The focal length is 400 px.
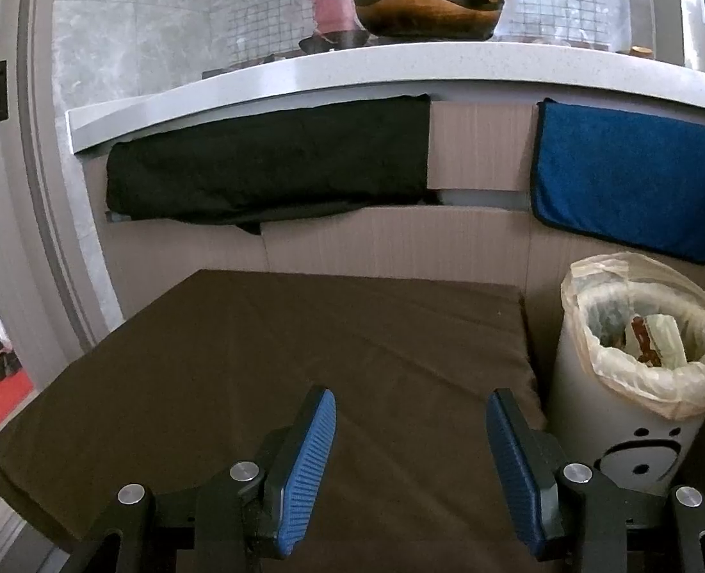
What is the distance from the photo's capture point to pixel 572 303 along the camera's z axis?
0.393 meters

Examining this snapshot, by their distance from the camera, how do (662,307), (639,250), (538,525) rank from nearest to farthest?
(538,525) → (662,307) → (639,250)

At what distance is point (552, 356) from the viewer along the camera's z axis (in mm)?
595

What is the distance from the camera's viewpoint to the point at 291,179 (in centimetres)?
58.0

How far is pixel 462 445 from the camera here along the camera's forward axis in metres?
0.302

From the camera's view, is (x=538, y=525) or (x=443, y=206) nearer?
(x=538, y=525)

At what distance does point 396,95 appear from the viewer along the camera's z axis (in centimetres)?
51.3

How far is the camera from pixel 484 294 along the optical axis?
54.5cm

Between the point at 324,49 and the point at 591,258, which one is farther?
the point at 324,49

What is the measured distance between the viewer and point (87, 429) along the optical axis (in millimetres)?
341

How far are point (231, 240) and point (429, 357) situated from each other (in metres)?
0.440

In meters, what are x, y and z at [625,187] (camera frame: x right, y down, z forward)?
(0.376, -0.143, 0.443)

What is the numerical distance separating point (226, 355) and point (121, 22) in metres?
0.932

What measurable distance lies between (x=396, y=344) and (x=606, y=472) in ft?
0.991

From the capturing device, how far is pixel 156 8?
814mm

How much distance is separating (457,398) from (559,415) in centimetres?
16.7

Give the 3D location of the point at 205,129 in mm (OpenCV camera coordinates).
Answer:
(-254, -261, 599)
